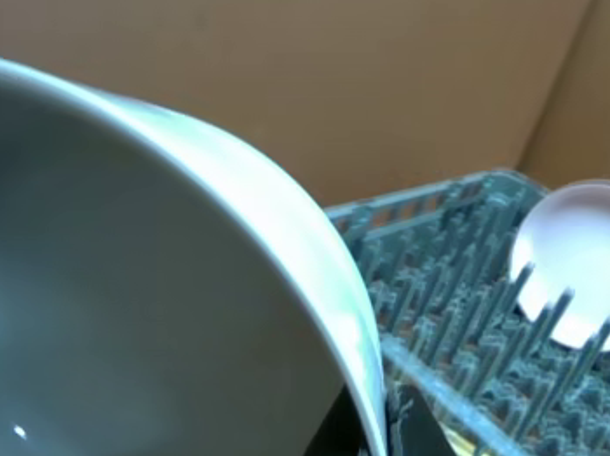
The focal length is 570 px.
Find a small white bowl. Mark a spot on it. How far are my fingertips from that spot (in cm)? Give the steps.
Where the fingertips would meet: at (375, 407), depth ~ 9.5 cm
Small white bowl: at (598, 239), depth ~ 64.7 cm
Forward = object depth - fingertip depth = 64.7 - 9.5 = 55.2 cm
Right of the fingertips ~ 24.9 cm
Down from the fingertips ~ 0.3 cm
Total distance = sqrt(forward**2 + right**2 + down**2) = sqrt(55.2**2 + 24.9**2 + 0.3**2) = 60.6 cm
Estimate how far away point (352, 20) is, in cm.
66.8
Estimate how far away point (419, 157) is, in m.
0.915
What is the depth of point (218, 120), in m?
0.611
